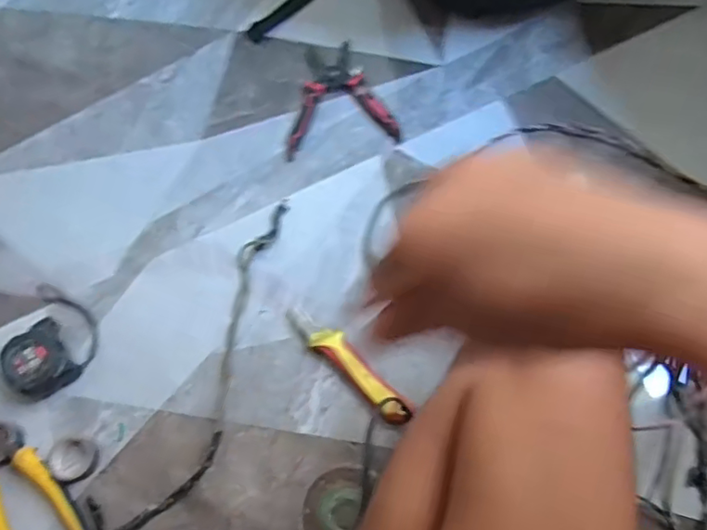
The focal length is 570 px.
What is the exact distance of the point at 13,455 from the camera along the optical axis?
1.837ft

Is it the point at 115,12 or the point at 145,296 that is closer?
the point at 145,296

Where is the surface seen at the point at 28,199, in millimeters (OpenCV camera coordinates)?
(-388, -75, 699)

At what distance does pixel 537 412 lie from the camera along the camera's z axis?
36.8cm

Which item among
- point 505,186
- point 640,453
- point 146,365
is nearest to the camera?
point 505,186

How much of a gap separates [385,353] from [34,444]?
0.377 meters

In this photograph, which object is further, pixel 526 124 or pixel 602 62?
pixel 602 62

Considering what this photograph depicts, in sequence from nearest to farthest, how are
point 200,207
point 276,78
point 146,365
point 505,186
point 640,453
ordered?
point 505,186 < point 640,453 < point 146,365 < point 200,207 < point 276,78

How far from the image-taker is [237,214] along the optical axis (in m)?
0.672

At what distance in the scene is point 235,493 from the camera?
55.0 cm

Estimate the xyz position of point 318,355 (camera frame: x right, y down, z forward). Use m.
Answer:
(-0.037, 0.097, 0.602)

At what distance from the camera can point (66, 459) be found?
0.565 metres

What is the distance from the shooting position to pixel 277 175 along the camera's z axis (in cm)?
69.0

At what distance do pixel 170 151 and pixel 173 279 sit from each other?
0.174 metres

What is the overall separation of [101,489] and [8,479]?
94 mm

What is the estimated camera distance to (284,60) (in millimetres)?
758

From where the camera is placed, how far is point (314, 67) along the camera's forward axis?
74.9 centimetres

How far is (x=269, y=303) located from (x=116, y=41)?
43.7cm

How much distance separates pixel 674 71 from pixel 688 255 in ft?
2.300

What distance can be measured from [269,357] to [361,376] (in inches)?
4.07

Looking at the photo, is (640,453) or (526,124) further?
(526,124)

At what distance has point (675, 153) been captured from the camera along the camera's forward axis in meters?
0.758

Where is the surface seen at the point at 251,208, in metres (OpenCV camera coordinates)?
(-0.118, -0.062, 0.674)
